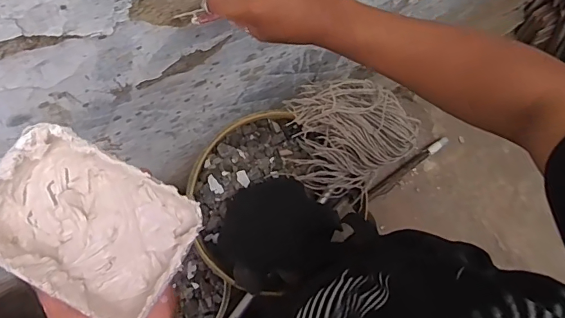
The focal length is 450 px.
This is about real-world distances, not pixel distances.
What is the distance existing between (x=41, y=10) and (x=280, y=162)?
474 mm

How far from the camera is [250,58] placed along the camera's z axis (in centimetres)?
74.2

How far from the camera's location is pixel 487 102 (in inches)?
15.48

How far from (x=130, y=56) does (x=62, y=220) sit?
0.23 metres

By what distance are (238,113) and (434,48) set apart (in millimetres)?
594

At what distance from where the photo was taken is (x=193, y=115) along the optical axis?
2.739 ft

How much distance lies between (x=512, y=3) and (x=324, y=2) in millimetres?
1412

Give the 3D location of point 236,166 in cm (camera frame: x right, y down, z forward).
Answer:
(-8.1, 1.1, 79.5)

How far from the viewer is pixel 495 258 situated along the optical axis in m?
1.54

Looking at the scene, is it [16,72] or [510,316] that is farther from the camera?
[16,72]

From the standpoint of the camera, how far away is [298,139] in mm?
809

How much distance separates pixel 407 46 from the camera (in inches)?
16.36

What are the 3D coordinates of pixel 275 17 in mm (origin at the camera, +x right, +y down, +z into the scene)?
(-7, -143, 438)

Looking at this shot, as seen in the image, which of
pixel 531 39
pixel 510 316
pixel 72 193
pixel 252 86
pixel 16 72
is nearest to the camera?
pixel 510 316

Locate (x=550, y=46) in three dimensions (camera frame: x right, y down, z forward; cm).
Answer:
(101.1, -42.6, 162.5)

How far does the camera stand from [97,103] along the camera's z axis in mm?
620

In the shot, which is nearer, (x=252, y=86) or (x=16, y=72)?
(x=16, y=72)

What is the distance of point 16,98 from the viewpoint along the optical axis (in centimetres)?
51.1

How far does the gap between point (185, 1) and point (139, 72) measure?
132 millimetres

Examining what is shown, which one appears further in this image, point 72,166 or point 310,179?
point 310,179

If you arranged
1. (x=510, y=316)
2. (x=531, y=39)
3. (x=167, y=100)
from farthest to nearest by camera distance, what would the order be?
1. (x=531, y=39)
2. (x=167, y=100)
3. (x=510, y=316)

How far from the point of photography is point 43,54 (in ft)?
1.52

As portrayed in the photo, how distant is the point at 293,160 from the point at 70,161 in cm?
43.7
